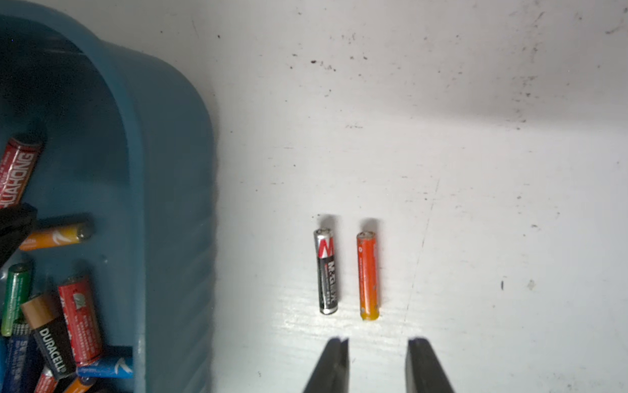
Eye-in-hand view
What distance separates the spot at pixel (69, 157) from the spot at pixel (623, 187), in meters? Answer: 0.296 meters
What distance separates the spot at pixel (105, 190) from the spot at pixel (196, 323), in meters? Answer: 0.089 meters
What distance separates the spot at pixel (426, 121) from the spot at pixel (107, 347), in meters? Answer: 0.231 meters
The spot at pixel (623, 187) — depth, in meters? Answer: 0.141 meters
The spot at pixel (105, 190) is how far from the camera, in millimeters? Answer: 218 millimeters
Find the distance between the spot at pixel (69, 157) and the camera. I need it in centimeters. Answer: 22.0 centimeters
